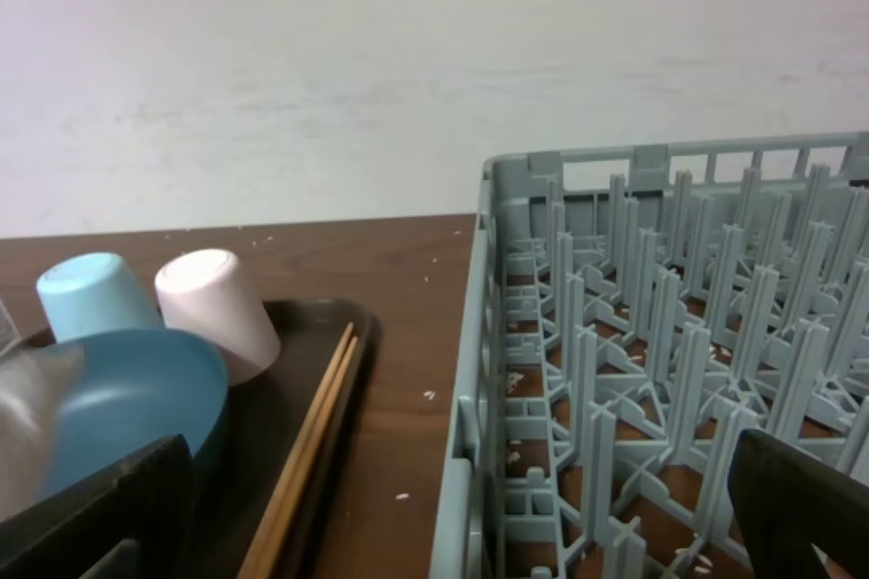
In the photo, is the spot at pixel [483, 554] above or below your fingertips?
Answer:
below
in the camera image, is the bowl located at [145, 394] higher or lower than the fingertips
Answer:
higher
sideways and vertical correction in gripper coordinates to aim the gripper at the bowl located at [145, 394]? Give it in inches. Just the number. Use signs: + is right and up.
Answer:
[-8.7, -5.7]
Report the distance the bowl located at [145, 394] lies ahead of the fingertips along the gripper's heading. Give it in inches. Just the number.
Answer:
8.7
